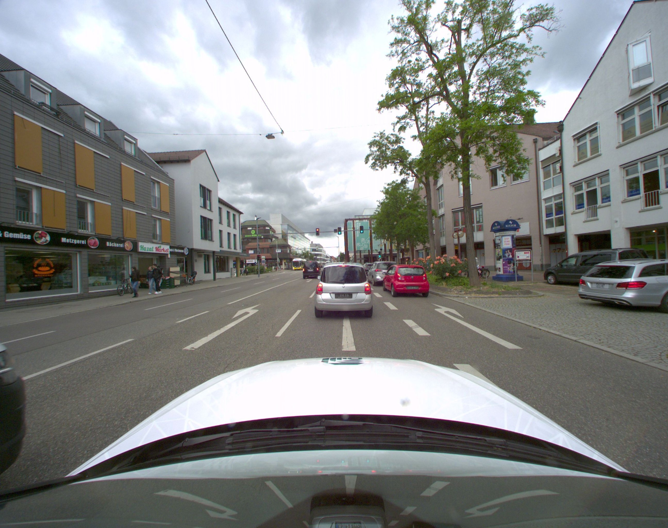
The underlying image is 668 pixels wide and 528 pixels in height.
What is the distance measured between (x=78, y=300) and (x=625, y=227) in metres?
31.6

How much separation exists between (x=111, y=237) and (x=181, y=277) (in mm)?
6554

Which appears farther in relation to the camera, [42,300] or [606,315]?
[42,300]

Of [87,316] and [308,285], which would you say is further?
[308,285]

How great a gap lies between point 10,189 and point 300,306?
43.5 feet

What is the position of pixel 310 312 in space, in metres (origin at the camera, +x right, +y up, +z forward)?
(-0.88, -1.53, 7.81)

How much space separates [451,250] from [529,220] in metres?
7.80

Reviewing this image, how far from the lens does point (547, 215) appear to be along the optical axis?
22.4 m

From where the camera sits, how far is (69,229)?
12700 mm

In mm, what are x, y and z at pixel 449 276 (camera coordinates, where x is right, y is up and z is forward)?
(6499, -819, 14601)

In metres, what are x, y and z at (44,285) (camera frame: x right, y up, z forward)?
(-16.31, -1.26, 13.84)

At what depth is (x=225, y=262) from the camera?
121ft

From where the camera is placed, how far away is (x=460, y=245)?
2014 cm

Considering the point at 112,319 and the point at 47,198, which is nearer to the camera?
the point at 112,319

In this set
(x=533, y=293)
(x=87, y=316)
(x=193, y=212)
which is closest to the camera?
(x=87, y=316)

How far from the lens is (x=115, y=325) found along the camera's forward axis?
22.1ft

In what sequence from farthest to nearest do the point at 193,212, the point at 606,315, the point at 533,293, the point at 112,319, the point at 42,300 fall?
1. the point at 193,212
2. the point at 42,300
3. the point at 533,293
4. the point at 112,319
5. the point at 606,315

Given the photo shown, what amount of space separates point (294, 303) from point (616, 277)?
10.4 meters

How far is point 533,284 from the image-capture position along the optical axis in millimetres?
14497

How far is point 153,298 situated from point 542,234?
30.5 m

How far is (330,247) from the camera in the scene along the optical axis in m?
65.4

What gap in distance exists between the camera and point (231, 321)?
6.63m

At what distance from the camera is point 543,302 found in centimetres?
874
